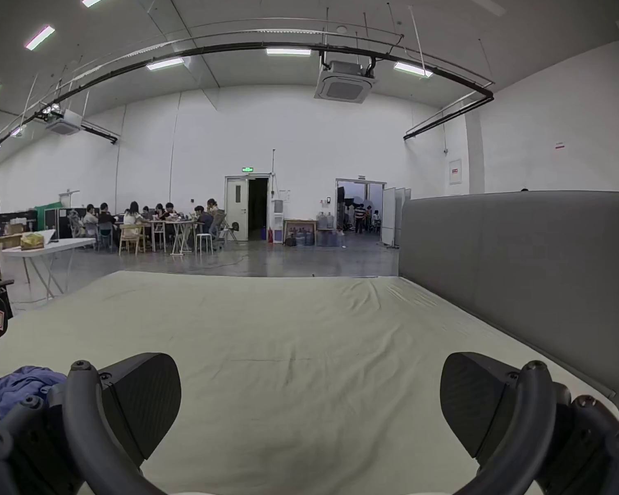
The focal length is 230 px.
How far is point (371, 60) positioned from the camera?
9.907 feet

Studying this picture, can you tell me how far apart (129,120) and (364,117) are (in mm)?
8652

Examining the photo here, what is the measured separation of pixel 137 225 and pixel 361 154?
6.840m

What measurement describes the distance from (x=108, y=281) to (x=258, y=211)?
6.668 m

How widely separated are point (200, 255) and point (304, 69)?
6084 millimetres

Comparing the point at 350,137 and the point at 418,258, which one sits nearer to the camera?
the point at 418,258

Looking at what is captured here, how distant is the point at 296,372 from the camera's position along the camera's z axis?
52.1cm

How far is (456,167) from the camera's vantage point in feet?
22.508

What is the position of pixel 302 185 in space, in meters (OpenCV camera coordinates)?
(-0.233, -1.957, 7.209)

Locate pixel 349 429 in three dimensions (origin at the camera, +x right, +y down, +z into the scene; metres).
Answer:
(0.074, 0.337, 0.342)

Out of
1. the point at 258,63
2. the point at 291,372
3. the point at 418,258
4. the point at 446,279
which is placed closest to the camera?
the point at 291,372

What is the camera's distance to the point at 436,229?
1.081m

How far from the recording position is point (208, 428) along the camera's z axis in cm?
31.7

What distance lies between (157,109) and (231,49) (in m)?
5.641

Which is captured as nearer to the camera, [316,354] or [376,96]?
[316,354]

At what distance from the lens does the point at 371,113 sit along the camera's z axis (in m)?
7.074

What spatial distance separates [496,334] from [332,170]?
7.190 m

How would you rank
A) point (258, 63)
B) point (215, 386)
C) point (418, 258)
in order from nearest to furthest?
point (215, 386), point (418, 258), point (258, 63)

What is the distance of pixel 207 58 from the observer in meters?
4.730

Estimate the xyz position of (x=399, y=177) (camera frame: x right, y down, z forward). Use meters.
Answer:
(3.121, -2.424, 7.467)

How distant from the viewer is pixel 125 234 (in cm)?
424.3

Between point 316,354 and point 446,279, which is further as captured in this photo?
point 446,279

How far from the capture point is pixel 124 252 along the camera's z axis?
463.9 centimetres
